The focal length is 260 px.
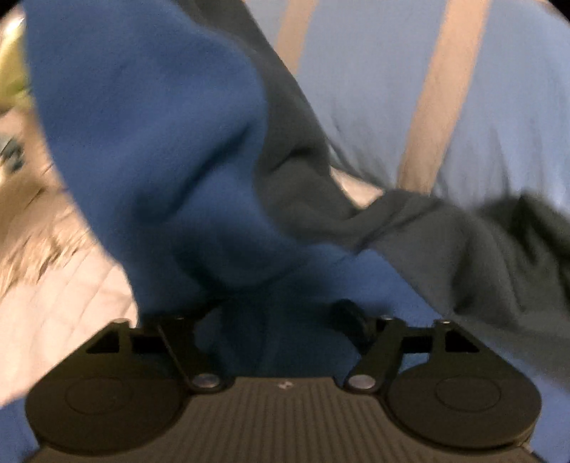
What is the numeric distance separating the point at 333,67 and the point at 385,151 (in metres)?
0.115

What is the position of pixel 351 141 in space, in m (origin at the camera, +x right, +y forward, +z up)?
(0.075, 0.283, 0.113)

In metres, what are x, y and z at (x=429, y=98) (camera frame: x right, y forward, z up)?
(0.139, 0.204, 0.138)

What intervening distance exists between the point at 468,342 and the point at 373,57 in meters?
0.279

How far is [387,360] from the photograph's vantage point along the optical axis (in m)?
0.063

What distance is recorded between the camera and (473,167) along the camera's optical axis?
0.650 ft

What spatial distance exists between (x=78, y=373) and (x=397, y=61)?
0.320 meters

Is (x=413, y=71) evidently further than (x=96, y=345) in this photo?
Yes

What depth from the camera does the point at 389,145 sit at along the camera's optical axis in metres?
0.254

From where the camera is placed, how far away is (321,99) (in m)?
0.281

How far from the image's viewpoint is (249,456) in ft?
0.113

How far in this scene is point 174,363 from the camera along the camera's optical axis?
0.061m

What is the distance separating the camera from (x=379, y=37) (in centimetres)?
21.0

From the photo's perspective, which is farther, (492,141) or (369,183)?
(369,183)

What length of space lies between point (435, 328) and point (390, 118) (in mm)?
231

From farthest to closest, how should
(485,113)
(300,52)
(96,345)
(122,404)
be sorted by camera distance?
1. (300,52)
2. (485,113)
3. (96,345)
4. (122,404)

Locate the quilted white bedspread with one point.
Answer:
[71,285]

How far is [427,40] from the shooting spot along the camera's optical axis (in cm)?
18.2
